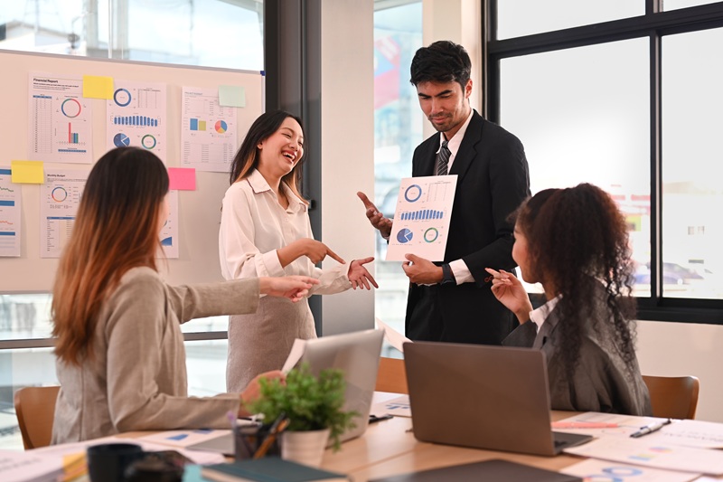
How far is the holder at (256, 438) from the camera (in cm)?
181.4
